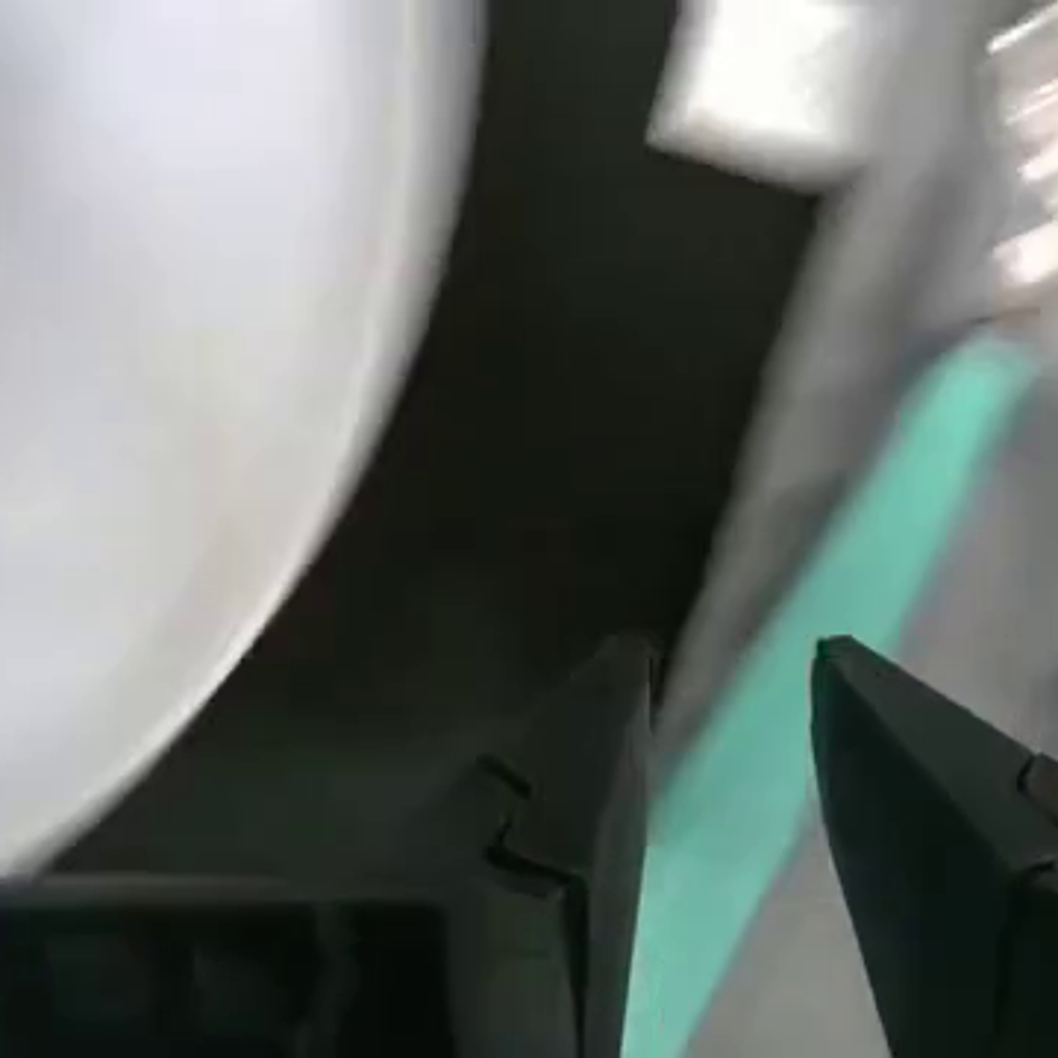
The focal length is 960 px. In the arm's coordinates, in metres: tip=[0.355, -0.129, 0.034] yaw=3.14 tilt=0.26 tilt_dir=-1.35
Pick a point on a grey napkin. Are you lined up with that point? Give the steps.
Grey napkin: pixel (900, 324)
Where the gripper would land: (747, 625)
Gap right in the picture ≈ 0.022 m
Gap up in the picture ≈ 0.045 m
Picture right, in the arm's axes = (cos(yaw), sin(yaw)) = (cos(3.14), sin(3.14)) = (-1.000, 0.002)
Picture up, in the arm's axes = (-sin(yaw), cos(yaw)) = (-0.002, -1.000)
Move = gap right · picture right + gap up · picture up = 0.022 · (-1.000, 0.002) + 0.045 · (-0.002, -1.000) = (-0.022, -0.045) m
Goal = tip + move = (0.355, -0.129) + (-0.022, -0.045) = (0.333, -0.174) m
Length of the move = √((-0.022)² + (-0.045)²) = 0.050 m
Lined up (within 0.02 m)? 0.050 ≥ 0.02, so no
